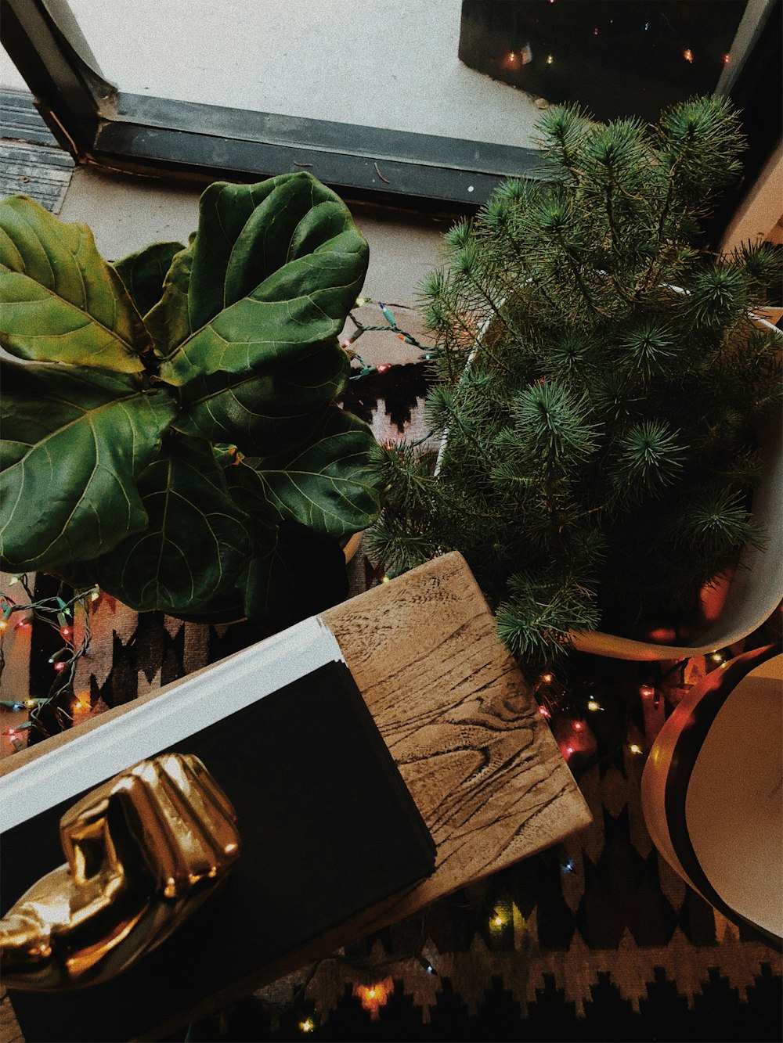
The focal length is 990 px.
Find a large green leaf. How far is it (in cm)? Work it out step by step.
Pixel: (259, 278)
Opposite edges: (161, 372), (340, 201)
Size in the image = √((340 - 161)² + (372 - 201)²) = 248 px
True size ≈ 25.0 cm
Distance = focal length · true size / size in the image = 990 · 25.0 / 248 = 99.8 cm
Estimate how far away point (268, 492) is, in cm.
114.4
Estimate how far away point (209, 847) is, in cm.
80.9
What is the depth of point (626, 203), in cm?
102.2
